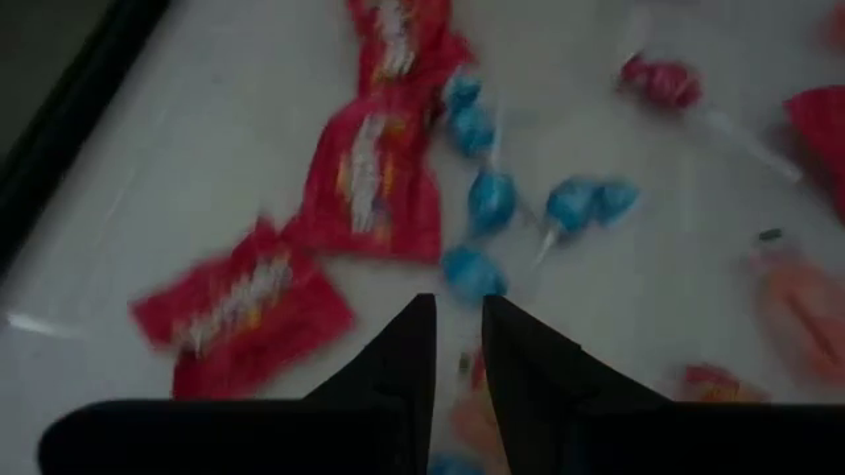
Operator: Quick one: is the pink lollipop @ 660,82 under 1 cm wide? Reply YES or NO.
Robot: NO
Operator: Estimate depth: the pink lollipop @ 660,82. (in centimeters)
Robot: 20.2 cm
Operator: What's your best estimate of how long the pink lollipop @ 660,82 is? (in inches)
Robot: 1.5 in
